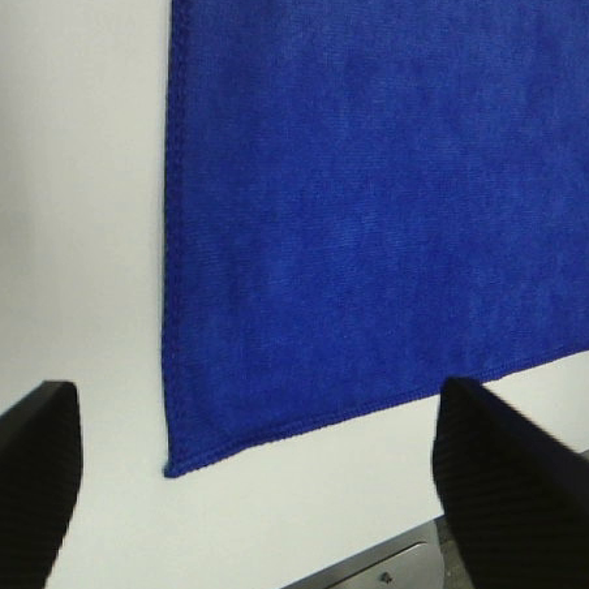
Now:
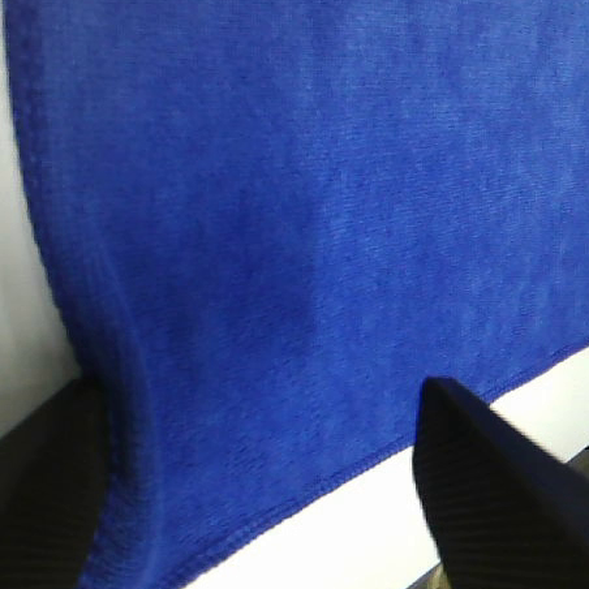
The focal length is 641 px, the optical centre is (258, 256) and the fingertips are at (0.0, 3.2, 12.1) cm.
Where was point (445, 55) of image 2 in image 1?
[446, 107]
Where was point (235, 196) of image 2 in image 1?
[296, 193]
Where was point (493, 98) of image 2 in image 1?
[488, 138]
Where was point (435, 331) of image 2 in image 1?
[447, 310]
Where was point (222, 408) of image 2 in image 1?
[285, 334]
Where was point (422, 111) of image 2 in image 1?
[430, 145]
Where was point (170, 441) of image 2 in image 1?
[251, 349]
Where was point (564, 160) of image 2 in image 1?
[558, 189]
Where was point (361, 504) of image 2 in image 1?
[389, 432]
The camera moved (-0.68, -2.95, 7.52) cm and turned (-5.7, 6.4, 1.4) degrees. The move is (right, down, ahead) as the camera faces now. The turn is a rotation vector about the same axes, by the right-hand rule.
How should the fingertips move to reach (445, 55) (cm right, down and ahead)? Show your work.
In image 1: (446, 107)
Lens distortion: small
With the camera's turn undone = (446, 107) rotated by (5.7, -6.4, -1.4) degrees = (370, 39)
Shift in x = 370 - 445 = -75 px
Pixels from centre = 370 - 258 = 112 px
Depth = (focal length · move right - pixels from centre · move ahead) / shift = (641 · (-0.68) - 112 · 7.52) / (-75) = (-435.88 - 842.24) / (-75) = -1278.12 / (-75) = 17.0 cm
Right of the camera = (x - centre x) · depth / focal length = (445 - 258) · 17.0 / 641 = 5.0 cm
Down from the camera = (y - centre y) · depth / focal length = (55 - 256) · 17.0 / 641 = -5.3 cm
From the fingertips = (right, down, depth) - fingertips = (5.0, -5.3, 17.0) - (0.0, 3.2, 12.1) = (5.0, -8.5, 4.9) cm
Would closing now pinch that exact spot? no
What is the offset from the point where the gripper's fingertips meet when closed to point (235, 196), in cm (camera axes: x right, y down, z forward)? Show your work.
In image 1: (296, 193)
Lens distortion: small
With the camera's turn undone = (296, 193) rotated by (5.7, -6.4, -1.4) degrees = (222, 128)
Shift in y = 128 - 196 = -68 px
Pixels from centre = 128 - 256 = -128 px
Depth = (focal length · move down - pixels from centre · move ahead) / shift = (641 · (-2.95) - (-128) · 7.52) / (-68) = (-1890.95 - (-962.56)) / (-68) = -928.39 / (-68) = 13.7 cm
Right of the camera = (x - centre x) · depth / focal length = (235 - 258) · 13.7 / 641 = -0.5 cm
Down from the camera = (y - centre y) · depth / focal length = (196 - 256) · 13.7 / 641 = -1.3 cm
From the fingertips = (right, down, depth) - fingertips = (-0.5, -1.3, 13.7) - (0.0, 3.2, 12.1) = (-0.5, -4.5, 1.6) cm
Would closing now pinch that exact spot? no
